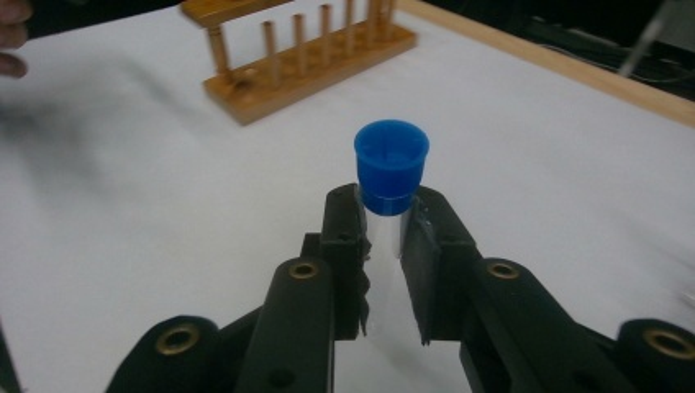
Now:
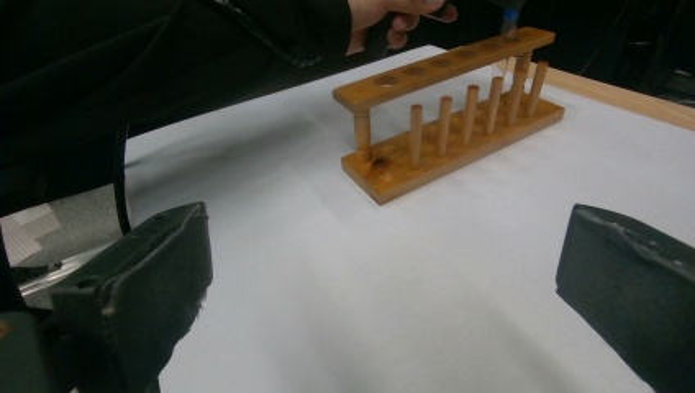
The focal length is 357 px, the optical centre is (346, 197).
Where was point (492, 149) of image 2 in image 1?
[352, 72]
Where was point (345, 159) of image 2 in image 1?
[205, 83]
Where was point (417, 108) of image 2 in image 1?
[268, 25]
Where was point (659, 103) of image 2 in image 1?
[497, 34]
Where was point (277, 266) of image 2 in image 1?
[134, 189]
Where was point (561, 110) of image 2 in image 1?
[414, 36]
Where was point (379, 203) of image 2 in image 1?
[242, 124]
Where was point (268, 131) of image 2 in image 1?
[121, 57]
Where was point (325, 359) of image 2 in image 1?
[184, 264]
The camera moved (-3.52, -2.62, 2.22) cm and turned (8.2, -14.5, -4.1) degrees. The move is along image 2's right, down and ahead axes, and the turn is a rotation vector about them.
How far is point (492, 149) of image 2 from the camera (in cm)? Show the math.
In image 1: (352, 72)
Lens distortion: small
Corrected for the turn = (352, 72) rotated by (-8.2, 14.5, 4.1) degrees = (450, 127)
Disparity in x = 450 - 492 = -42 px
Pixels from centre = 450 - 346 = 104 px
Depth = (focal length * move right - pixels from centre * move ahead) / disparity = (357 * (-3.52) - 104 * 2.22) / (-42) = (-1256.64 - 230.88) / (-42) = -1487.52 / (-42) = 35.4 cm
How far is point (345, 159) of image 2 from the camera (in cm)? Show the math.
In image 1: (205, 83)
Lens distortion: small
Corrected for the turn = (205, 83) rotated by (-8.2, 14.5, 4.1) degrees = (311, 137)
Disparity in x = 311 - 345 = -34 px
Pixels from centre = 311 - 346 = -35 px
Depth = (focal length * move right - pixels from centre * move ahead) / disparity = (357 * (-3.52) - (-35) * 2.22) / (-34) = (-1256.64 - (-77.7)) / (-34) = -1178.94 / (-34) = 34.7 cm
